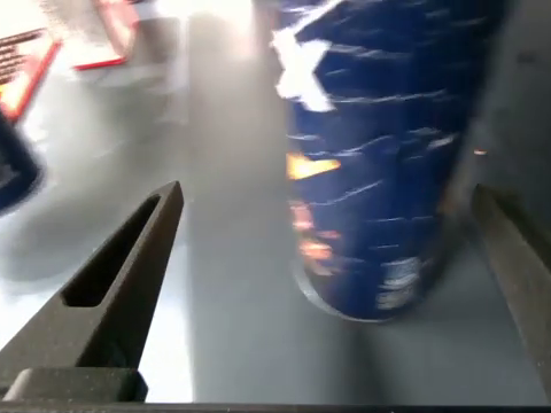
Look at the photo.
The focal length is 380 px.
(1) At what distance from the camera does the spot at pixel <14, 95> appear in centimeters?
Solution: 34.8
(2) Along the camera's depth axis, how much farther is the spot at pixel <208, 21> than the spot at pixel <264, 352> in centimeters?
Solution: 24.3
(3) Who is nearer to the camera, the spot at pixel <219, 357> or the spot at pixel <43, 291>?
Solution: spot at pixel <219, 357>
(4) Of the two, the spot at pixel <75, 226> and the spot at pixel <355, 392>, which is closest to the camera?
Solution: spot at pixel <355, 392>
